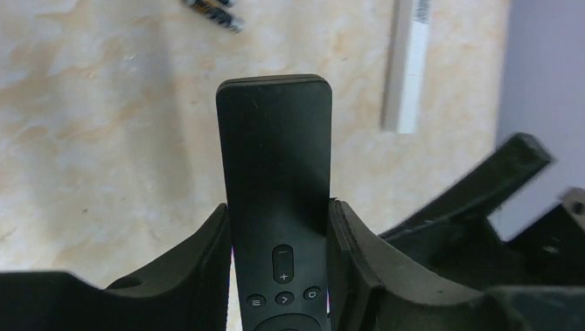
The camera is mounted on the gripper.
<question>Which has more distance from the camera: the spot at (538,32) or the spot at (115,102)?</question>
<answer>the spot at (538,32)</answer>
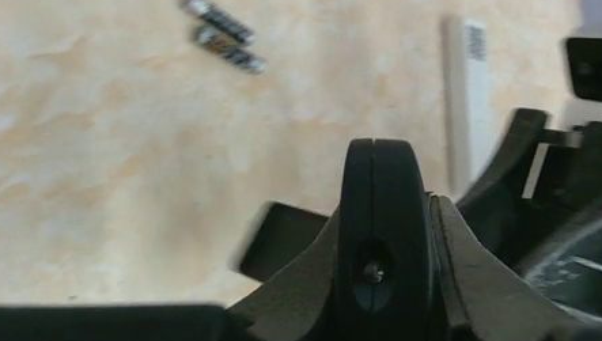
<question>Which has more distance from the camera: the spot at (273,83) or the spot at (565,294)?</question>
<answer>the spot at (273,83)</answer>
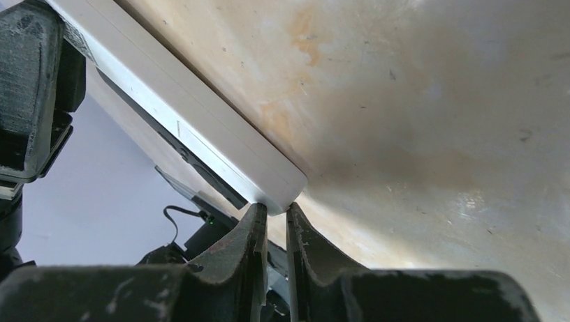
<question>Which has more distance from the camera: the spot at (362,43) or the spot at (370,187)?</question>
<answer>the spot at (370,187)</answer>
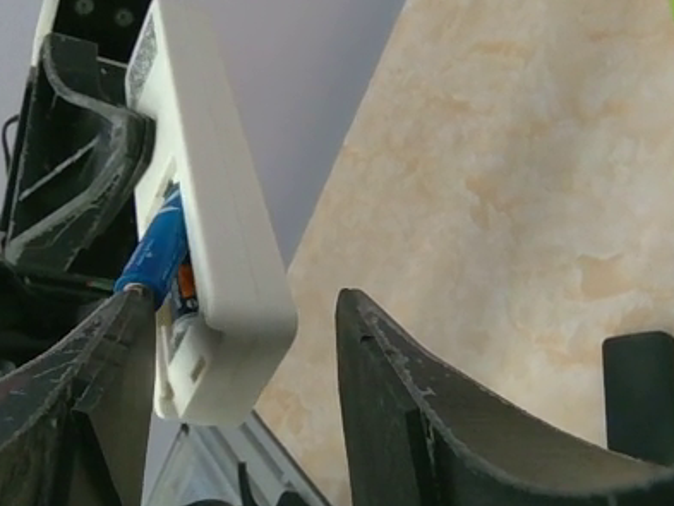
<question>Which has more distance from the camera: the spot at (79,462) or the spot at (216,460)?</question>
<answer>the spot at (216,460)</answer>
